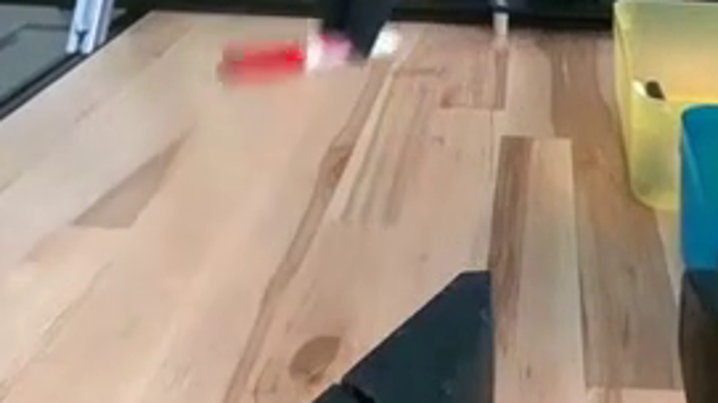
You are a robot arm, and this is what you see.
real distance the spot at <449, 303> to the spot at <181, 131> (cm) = 48.9
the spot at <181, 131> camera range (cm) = 56.7
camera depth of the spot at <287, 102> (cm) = 59.9
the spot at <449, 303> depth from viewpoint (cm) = 9.5
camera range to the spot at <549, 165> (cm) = 50.5
